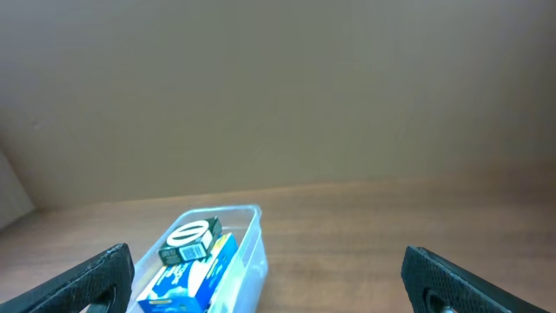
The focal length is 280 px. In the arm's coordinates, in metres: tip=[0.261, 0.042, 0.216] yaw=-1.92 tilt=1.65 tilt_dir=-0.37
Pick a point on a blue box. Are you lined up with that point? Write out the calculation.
Blue box: pixel (180, 289)
Where the gripper would land if it went straight down: below the picture
Offset right in the picture ≈ -0.142 m
Offset up in the picture ≈ 0.163 m
Picture right, in the arm's axes = (cos(yaw), sin(yaw)) = (cos(-1.92), sin(-1.92)) = (-0.342, -0.940)
Picture up, in the arm's axes = (-sin(yaw), cos(yaw)) = (0.940, -0.342)
Move = offset right × picture right + offset up × picture up = -0.142 × (-0.342, -0.940) + 0.163 × (0.940, -0.342) = (0.202, 0.078) m
Goal = tip + move = (0.261, 0.042) + (0.202, 0.078) = (0.463, 0.120) m
Length of the move = √(0.202² + 0.078²) = 0.217 m
Lined up (within 0.02 m)? 0.217 ≥ 0.02, so no
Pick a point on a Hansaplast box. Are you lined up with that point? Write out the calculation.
Hansaplast box: pixel (188, 244)
Where the gripper would land if it went straight down: below the picture
Offset right in the picture ≈ -0.139 m
Offset up in the picture ≈ 0.208 m
Picture right, in the arm's axes = (cos(yaw), sin(yaw)) = (cos(-1.92), sin(-1.92)) = (-0.342, -0.940)
Picture up, in the arm's axes = (-sin(yaw), cos(yaw)) = (0.940, -0.342)
Move = offset right × picture right + offset up × picture up = -0.139 × (-0.342, -0.940) + 0.208 × (0.940, -0.342) = (0.243, 0.060) m
Goal = tip + move = (0.261, 0.042) + (0.243, 0.060) = (0.504, 0.102) m
Length of the move = √(0.243² + 0.060²) = 0.250 m
Lined up (within 0.02 m)? 0.250 ≥ 0.02, so no
